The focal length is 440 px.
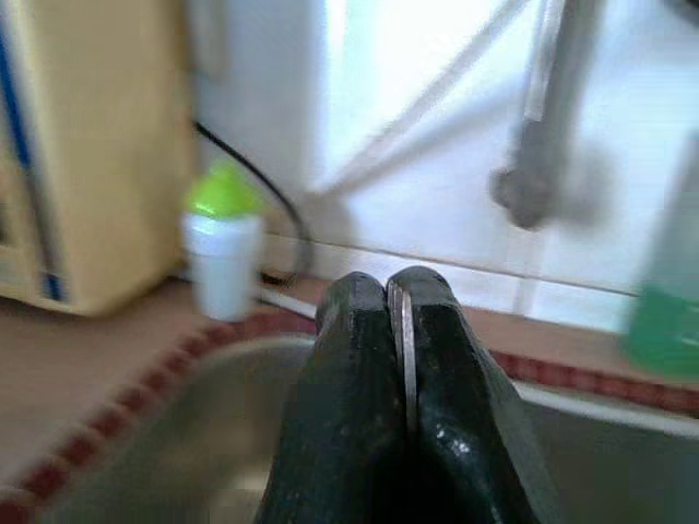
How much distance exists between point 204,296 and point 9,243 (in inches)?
4.88

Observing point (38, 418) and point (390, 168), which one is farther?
point (390, 168)

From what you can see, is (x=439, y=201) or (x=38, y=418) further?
(x=439, y=201)

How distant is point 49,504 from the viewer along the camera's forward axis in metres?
0.197

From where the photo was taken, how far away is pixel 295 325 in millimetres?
341

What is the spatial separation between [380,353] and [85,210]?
0.267 metres

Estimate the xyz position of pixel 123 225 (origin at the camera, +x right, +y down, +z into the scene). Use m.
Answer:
(-0.153, -0.021, 0.297)

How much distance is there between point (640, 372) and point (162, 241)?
0.372 metres

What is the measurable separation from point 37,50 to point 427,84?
0.817 ft

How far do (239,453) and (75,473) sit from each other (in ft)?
0.445

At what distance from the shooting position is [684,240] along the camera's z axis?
0.293 metres

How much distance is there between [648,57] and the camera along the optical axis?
0.302 m

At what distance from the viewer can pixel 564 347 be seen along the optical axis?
34.1 centimetres

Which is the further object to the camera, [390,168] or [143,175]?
[390,168]

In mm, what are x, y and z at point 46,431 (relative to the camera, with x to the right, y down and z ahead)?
(-156, 91, 225)

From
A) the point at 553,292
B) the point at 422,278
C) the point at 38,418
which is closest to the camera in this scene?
the point at 422,278

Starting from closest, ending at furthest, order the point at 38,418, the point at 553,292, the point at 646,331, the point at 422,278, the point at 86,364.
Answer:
the point at 422,278
the point at 38,418
the point at 86,364
the point at 646,331
the point at 553,292

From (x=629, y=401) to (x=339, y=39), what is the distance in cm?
33.5

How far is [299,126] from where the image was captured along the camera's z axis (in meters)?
0.372

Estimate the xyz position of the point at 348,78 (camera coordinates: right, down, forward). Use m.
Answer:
(0.000, -0.143, 0.351)

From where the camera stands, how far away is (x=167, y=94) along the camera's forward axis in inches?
12.94

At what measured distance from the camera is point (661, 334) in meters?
0.312

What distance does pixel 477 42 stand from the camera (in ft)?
1.042
